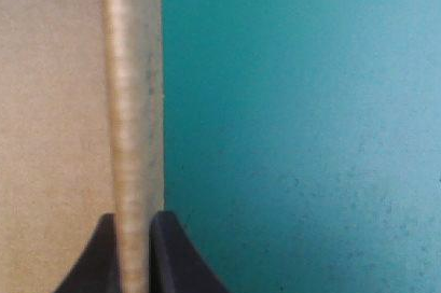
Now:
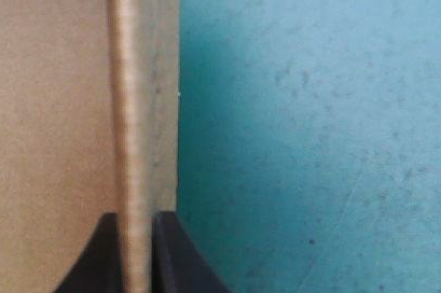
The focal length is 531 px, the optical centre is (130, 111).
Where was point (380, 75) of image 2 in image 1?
[335, 191]
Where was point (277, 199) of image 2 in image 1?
[259, 259]
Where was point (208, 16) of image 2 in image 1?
[239, 138]
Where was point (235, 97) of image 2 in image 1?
[245, 190]
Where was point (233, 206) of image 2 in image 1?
[231, 258]
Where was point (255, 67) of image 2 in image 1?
[261, 173]
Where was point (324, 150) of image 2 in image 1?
[293, 232]
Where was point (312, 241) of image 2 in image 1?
[275, 290]
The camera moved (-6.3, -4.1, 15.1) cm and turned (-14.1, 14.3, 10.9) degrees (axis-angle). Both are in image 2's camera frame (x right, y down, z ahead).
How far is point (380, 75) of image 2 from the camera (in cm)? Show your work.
Match in image 1: (335, 191)
Lens distortion: small
With the camera's turn undone = (335, 191) rotated by (14.1, -14.3, -10.9) degrees = (192, 33)
Disparity in x = 192 - 380 = -188 px
Pixels from centre = 192 - 130 = 62 px
Depth = (focal length × move right - pixels from centre × move ahead) / disparity = (531 × (-6.3) - 62 × 15.1) / (-188) = (-3345.3 - 936.2) / (-188) = -4281.5 / (-188) = 22.8 cm
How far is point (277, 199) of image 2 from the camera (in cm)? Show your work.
Match in image 1: (259, 259)
Lens distortion: small
With the camera's turn undone = (259, 259) rotated by (14.1, -14.3, -10.9) degrees = (134, 109)
Disparity in x = 134 - 277 = -143 px
Pixels from centre = 134 - 130 = 4 px
Depth = (focal length × move right - pixels from centre × move ahead) / disparity = (531 × (-6.3) - 4 × 15.1) / (-143) = (-3345.3 - 60.4) / (-143) = -3405.7 / (-143) = 23.8 cm
